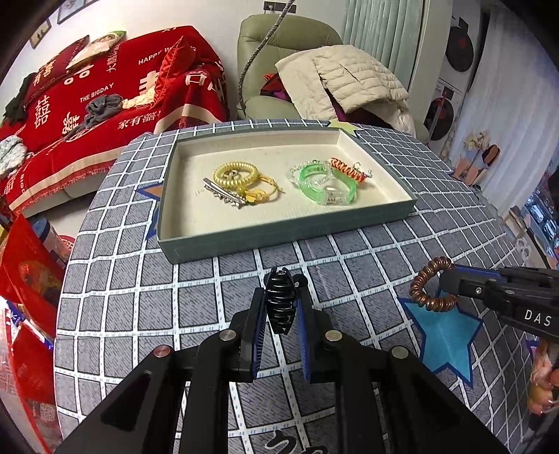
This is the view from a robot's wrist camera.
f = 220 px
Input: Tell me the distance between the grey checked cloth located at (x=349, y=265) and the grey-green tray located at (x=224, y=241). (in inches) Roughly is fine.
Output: around 5 inches
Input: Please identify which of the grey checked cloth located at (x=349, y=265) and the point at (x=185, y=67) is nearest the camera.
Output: the grey checked cloth located at (x=349, y=265)
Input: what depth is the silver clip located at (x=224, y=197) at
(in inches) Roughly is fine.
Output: around 9 inches
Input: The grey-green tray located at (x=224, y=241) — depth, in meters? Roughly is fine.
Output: around 0.18 meters
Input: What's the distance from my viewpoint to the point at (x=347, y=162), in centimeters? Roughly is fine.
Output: around 33 centimeters
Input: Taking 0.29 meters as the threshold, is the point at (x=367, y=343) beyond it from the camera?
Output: no
